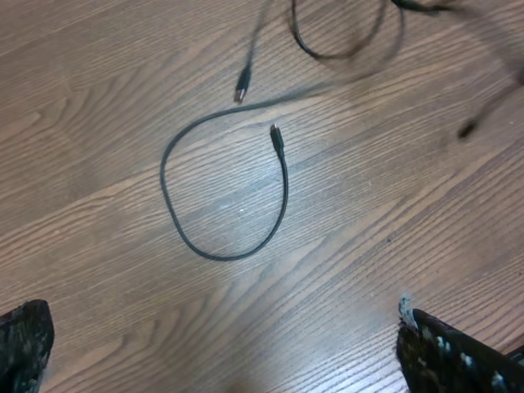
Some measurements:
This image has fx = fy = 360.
Q: What planar nudge makes the fingers point straight at the small plug located at (245,76)? Use a full sentence.
A: Pointing the fingers straight at the small plug located at (245,76) calls for a shift of 0.018 m to the right and 0.012 m up.
Q: Would the hand remain short of the small plug located at (245,76) following a 0.59 m forward move along its axis? Answer yes or no.
A: No.
